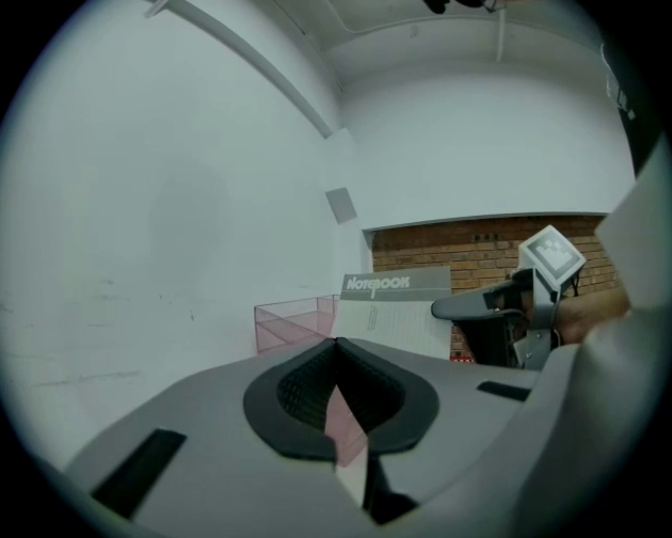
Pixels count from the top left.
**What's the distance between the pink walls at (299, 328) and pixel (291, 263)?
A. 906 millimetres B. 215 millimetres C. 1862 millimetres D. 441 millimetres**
D

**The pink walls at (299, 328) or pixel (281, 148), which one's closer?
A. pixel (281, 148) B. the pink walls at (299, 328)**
B

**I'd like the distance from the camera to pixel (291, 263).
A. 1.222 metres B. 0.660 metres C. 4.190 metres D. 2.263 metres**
B

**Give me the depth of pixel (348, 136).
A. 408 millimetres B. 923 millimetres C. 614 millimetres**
B

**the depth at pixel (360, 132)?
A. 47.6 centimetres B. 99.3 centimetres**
B

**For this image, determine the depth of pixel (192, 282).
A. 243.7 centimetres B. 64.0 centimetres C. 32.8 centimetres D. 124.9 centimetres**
C

